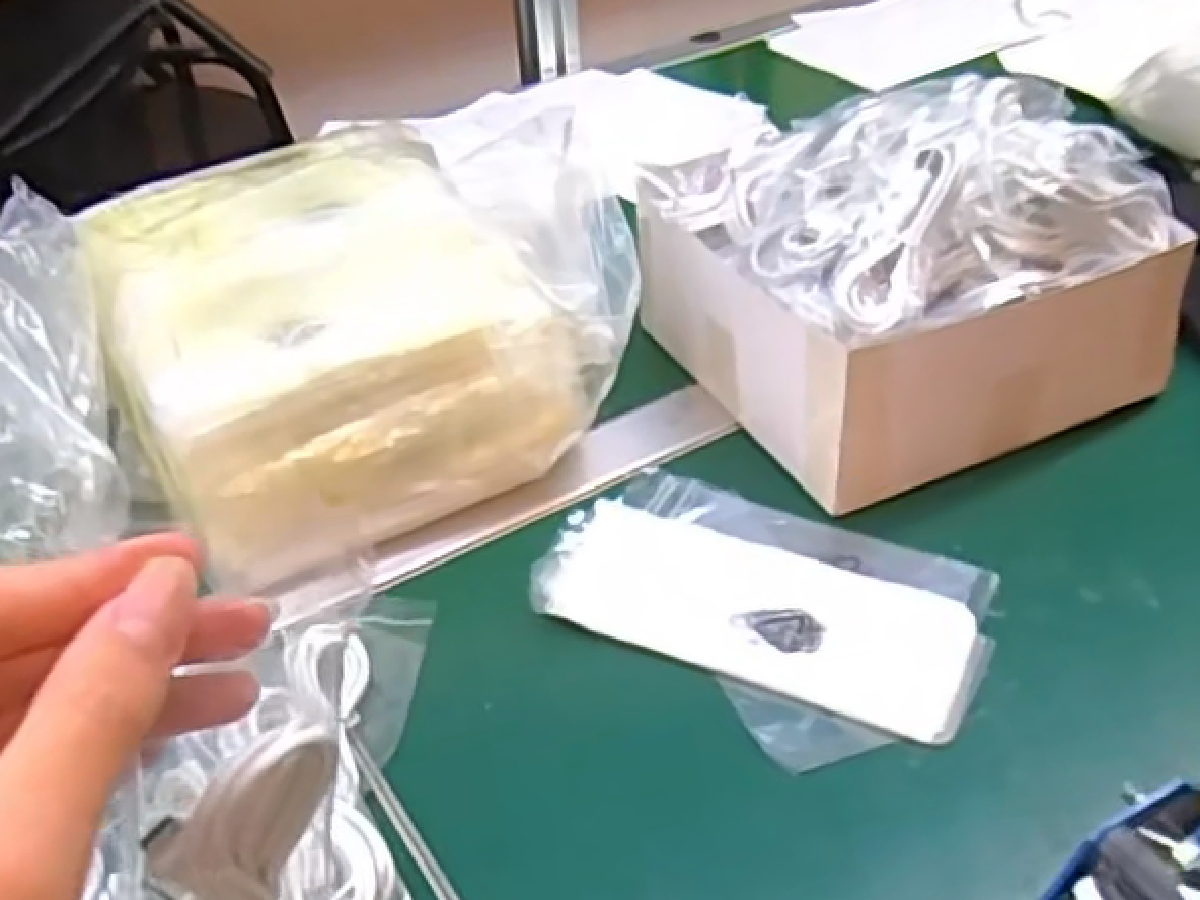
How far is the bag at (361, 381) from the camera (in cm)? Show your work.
Opposite edges: (121, 409), (633, 236)
Real span ≈ 27.4 cm
Span in the image = sqrt((633 - 121)^2 + (409 - 236)^2) = 540 px
Focal length ≈ 1230 px
Depth = focal length * real span / span in the image = 1230 * 27.4 / 540 = 62.4 cm
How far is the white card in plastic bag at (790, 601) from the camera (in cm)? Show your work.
Opposite edges: (533, 565), (973, 699)
Real span ≈ 19.7 cm
Span in the image = sqrt((973 - 533)^2 + (699 - 565)^2) = 460 px
Depth = focal length * real span / span in the image = 1230 * 19.7 / 460 = 52.7 cm
